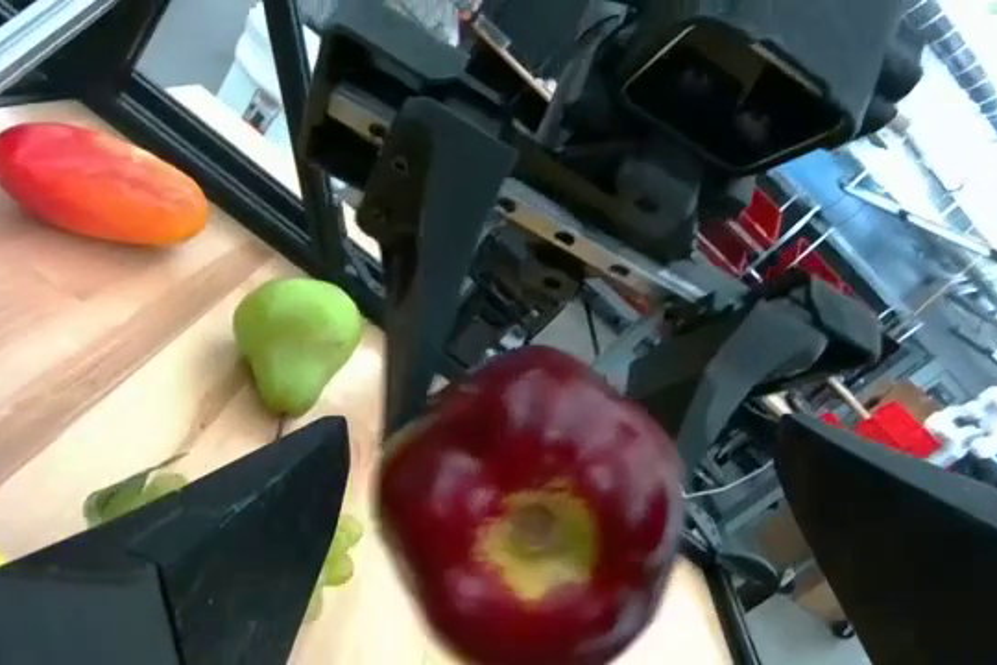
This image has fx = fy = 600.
Someone who gets it wrong says the pear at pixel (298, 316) is on which side of the gripper in the camera view, right or left?
[a] left
[b] right
b
If the red apple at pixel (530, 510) and the pear were towed in a line straight toward the camera, would the pear be in front?
[a] yes
[b] no
b
If detections are sorted by top-left-origin y in ascending order, which comes first, the red apple or the pear?
[a] the red apple
[b] the pear
b
If this photo were flipped left-to-right, on which side would the pear appear, left or right?
[a] right
[b] left
a
